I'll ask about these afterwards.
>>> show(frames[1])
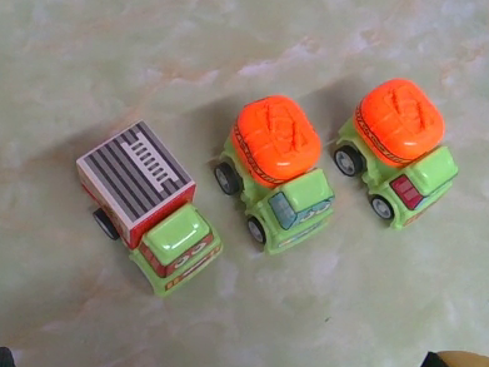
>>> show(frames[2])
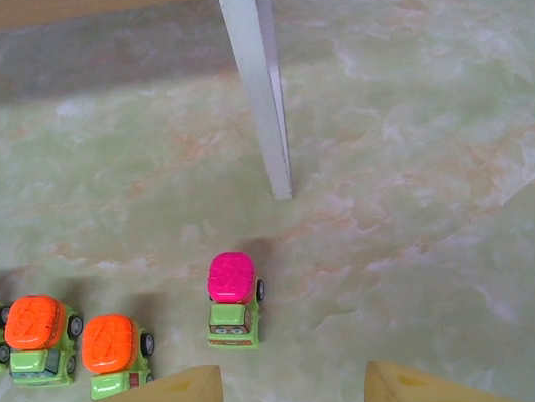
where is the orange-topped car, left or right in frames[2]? Left.
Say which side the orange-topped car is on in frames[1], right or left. Right.
